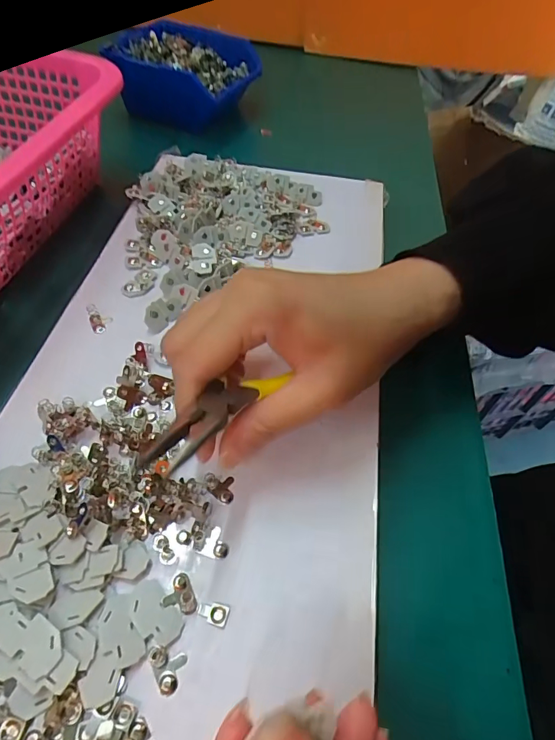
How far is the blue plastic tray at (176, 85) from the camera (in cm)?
48.8
